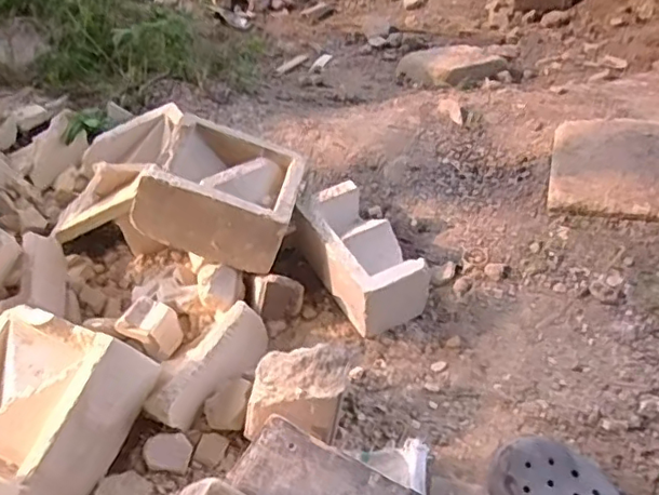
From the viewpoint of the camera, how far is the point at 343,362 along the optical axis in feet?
2.31

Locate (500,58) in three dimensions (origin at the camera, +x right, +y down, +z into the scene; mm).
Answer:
(422, -465, 1525)

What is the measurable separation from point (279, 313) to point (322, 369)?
163 mm

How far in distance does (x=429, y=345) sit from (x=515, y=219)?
0.25 metres

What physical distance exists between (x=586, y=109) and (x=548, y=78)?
44.1 cm

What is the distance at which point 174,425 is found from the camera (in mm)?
724

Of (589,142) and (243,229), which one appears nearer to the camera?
(243,229)

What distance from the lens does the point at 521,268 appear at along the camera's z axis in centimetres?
87.1

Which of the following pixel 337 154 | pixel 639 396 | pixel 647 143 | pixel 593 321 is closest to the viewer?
pixel 639 396

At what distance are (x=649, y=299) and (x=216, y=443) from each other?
585 mm

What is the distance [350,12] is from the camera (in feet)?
6.18

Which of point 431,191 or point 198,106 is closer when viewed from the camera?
point 431,191

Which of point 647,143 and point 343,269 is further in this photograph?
point 647,143

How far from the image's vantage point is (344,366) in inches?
27.63

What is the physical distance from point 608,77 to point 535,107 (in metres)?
0.41

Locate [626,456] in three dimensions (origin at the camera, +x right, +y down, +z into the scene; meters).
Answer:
(0.325, 0.229, 0.677)

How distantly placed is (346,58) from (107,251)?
3.177ft

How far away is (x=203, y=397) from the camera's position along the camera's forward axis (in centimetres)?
73.8

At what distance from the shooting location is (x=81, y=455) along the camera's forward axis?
0.68 metres

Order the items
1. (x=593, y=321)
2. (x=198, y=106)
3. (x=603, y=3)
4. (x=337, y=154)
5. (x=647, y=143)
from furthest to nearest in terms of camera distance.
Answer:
1. (x=603, y=3)
2. (x=198, y=106)
3. (x=337, y=154)
4. (x=647, y=143)
5. (x=593, y=321)

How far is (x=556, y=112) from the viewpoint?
3.631 feet

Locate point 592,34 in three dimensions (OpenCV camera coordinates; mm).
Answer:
(704, -571, 1656)

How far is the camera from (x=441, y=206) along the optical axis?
3.215ft
